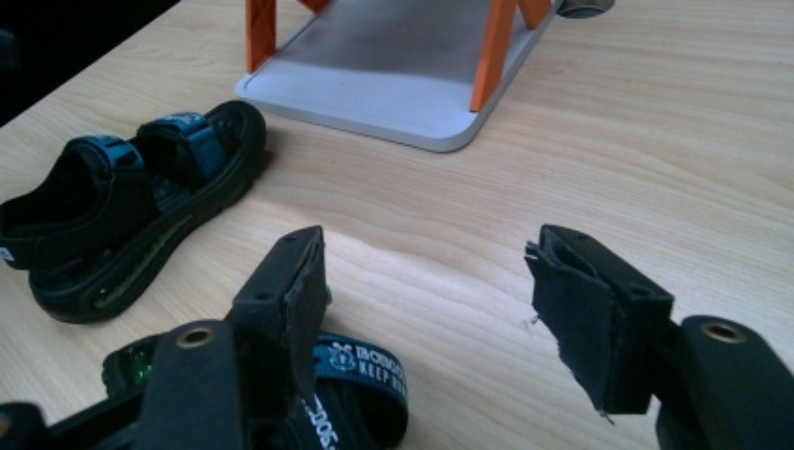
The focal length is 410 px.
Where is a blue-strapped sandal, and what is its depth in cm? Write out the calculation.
Location: (132, 214)
Endpoints: (31, 286), (232, 101)
Span in pixels = √((232 - 31)² + (286 - 101)²) = 273 px
Actual span ≈ 18.0 cm
Distance = focal length · actual span / span in pixels = 410 · 18.0 / 273 = 27.0 cm
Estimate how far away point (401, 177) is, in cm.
28.0
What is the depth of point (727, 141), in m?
0.24
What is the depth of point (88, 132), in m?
0.42
